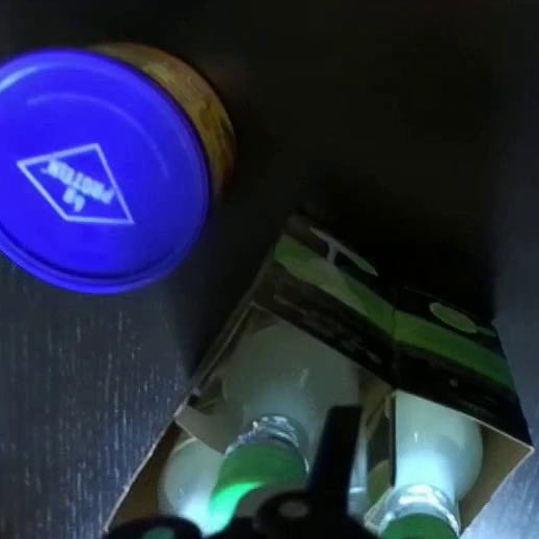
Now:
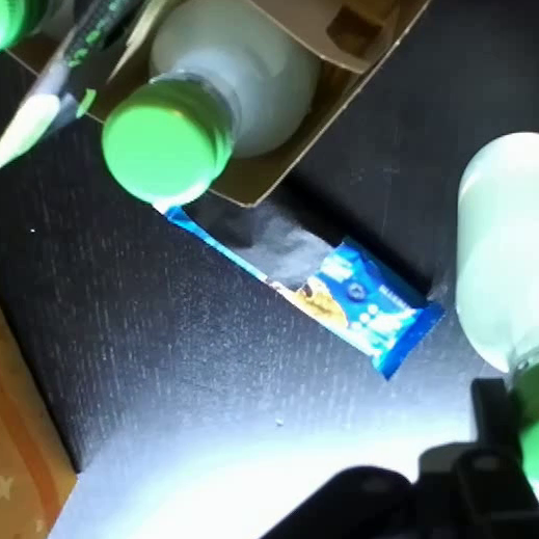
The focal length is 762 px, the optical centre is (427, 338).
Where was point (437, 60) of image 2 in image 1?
hidden
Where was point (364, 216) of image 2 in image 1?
out of view
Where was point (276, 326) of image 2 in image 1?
out of view
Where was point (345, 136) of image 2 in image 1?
hidden
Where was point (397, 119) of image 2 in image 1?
hidden
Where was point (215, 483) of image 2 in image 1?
out of view
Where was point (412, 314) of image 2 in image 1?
out of view
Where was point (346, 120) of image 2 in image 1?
hidden
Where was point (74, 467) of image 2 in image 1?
out of view
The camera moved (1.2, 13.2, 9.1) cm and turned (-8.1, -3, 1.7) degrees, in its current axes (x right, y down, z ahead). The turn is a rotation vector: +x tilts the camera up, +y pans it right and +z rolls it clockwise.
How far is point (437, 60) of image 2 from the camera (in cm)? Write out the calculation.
In image 1: hidden, so can't triangulate
Depth ≈ 32.1 cm
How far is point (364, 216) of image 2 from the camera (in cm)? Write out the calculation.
In image 1: out of view, so can't triangulate
Depth ≈ 35.9 cm
